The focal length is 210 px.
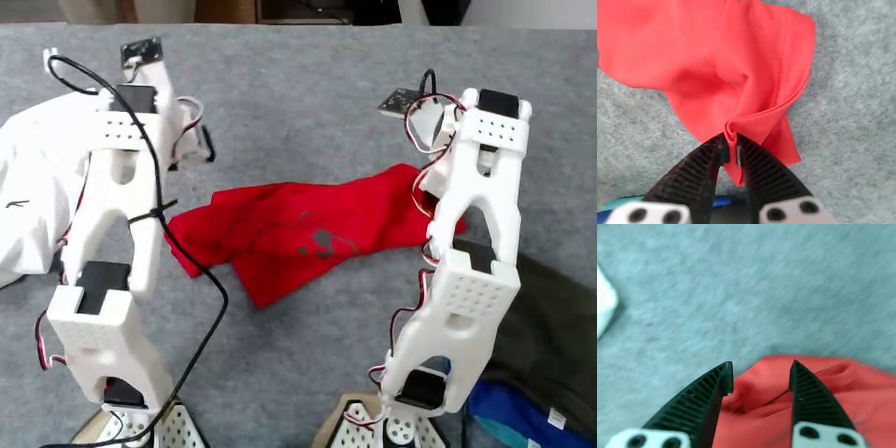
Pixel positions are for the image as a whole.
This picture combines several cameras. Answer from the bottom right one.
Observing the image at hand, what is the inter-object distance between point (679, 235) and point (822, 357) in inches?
6.91

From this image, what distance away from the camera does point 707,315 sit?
0.650ft

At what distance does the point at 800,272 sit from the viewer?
0.651ft

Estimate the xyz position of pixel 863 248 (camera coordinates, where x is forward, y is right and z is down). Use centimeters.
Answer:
(19.6, 11.3, -7.8)

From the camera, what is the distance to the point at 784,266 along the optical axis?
0.649 ft

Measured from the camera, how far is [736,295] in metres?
0.20

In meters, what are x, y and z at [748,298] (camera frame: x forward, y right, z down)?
(0.199, 0.007, -0.034)

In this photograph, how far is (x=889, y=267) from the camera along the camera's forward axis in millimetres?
201

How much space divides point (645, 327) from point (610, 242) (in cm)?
7.8

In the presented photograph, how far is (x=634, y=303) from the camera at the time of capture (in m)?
0.19

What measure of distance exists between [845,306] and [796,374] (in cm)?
12.7

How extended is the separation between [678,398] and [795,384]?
5.6 cm

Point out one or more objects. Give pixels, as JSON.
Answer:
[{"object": "red shirt", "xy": [777, 422]}]

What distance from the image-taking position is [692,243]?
0.19 meters

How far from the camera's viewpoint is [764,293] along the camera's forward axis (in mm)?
200
